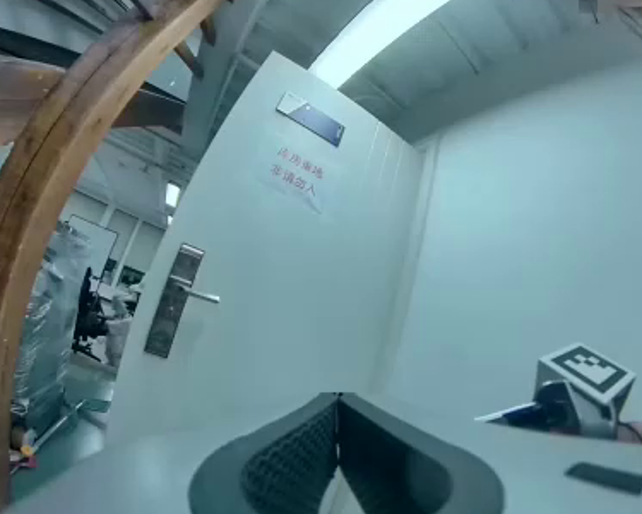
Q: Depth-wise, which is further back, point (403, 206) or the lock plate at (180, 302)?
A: Point (403, 206).
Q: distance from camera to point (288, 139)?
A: 94.5 cm.
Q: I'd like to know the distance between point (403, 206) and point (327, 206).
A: 40.8 cm.
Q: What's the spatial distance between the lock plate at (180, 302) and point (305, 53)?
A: 172.9 cm.
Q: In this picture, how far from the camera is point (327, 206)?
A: 99.4 cm.
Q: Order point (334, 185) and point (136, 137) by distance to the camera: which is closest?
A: Point (334, 185).
